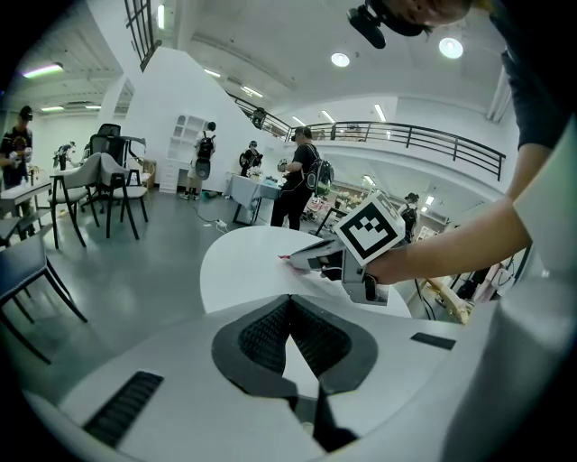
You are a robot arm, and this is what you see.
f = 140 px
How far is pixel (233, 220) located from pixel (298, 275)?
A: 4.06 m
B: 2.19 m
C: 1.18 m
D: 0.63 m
B

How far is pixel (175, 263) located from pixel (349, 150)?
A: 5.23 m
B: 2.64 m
A

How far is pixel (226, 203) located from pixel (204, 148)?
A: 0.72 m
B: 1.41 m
B

